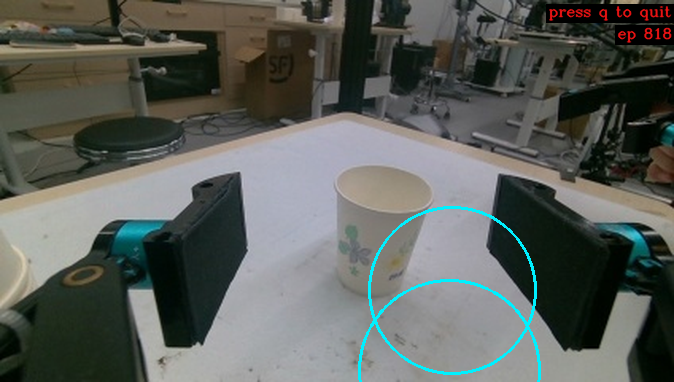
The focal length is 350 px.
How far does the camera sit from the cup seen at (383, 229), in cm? 22.2
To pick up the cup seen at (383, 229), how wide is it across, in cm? 5.6
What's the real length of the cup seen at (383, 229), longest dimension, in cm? 9.8
